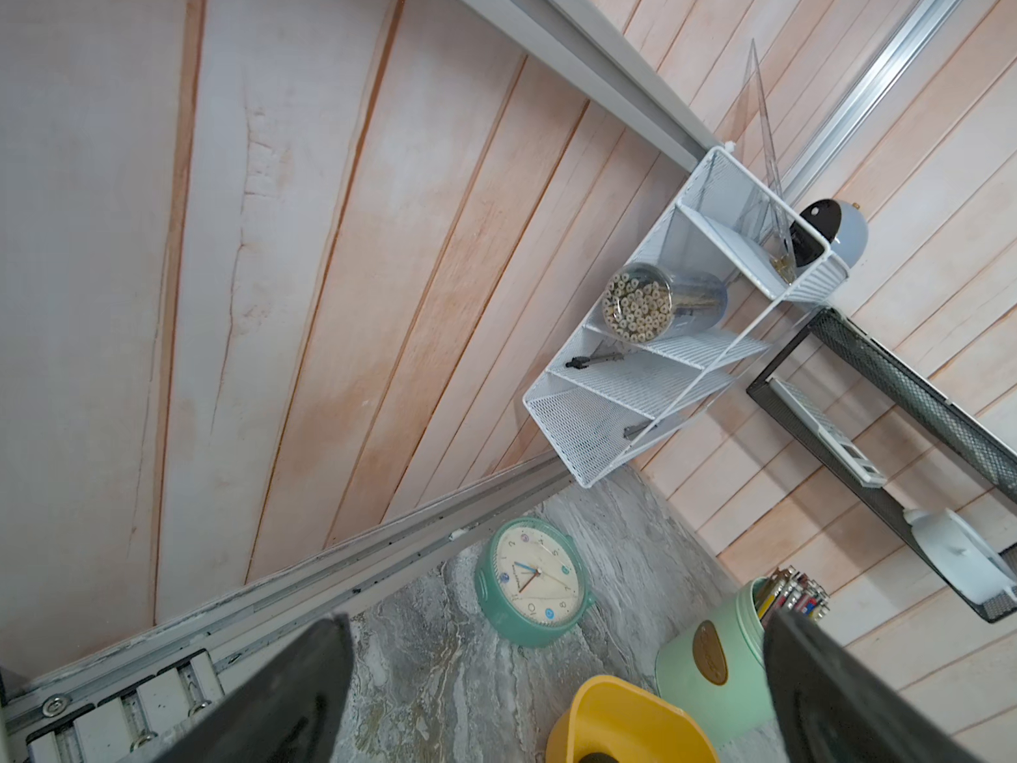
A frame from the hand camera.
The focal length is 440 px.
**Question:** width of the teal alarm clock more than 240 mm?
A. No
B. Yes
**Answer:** A. No

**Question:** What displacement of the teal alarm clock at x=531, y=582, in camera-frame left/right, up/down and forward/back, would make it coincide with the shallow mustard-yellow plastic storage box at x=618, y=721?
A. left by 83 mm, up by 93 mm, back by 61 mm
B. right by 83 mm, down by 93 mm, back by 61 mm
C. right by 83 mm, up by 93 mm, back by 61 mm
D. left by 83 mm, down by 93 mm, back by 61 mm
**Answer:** B. right by 83 mm, down by 93 mm, back by 61 mm

